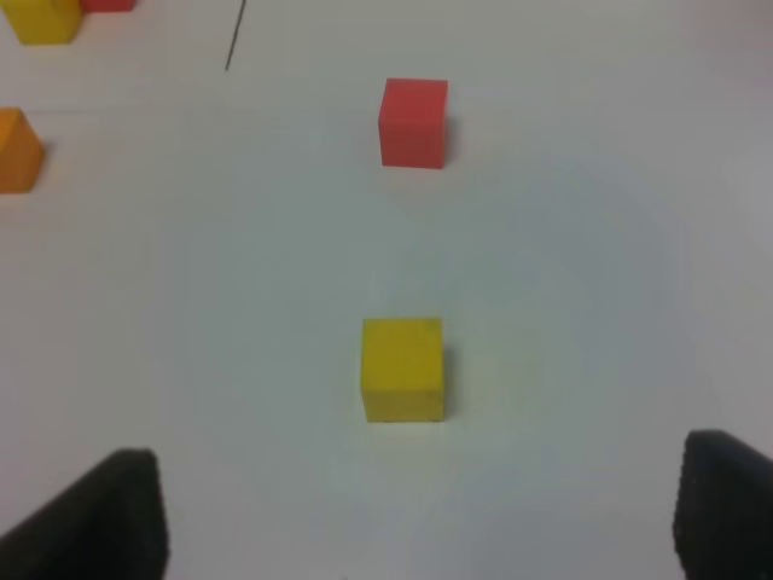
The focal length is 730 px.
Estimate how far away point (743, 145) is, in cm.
48.7
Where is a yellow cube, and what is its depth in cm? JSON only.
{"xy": [401, 369], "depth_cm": 35.2}
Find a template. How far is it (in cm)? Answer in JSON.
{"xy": [42, 18], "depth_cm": 56.5}
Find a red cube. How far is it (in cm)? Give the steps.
Pixel: (413, 121)
Endpoints: (411, 166), (414, 78)
Apparent size = sqrt((414 - 411)^2 + (166 - 78)^2) = 88 px
True size ≈ 5.6 cm
Depth = focal length * true size / apparent size = 730 * 5.6 / 88 = 46.5 cm
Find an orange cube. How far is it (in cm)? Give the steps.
Pixel: (15, 150)
Endpoints: (22, 112), (22, 192)
Apparent size = 192 - 112 = 80 px
True size ≈ 5.1 cm
Depth = focal length * true size / apparent size = 730 * 5.1 / 80 = 46.5 cm
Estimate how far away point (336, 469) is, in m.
0.367
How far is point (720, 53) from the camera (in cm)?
54.4
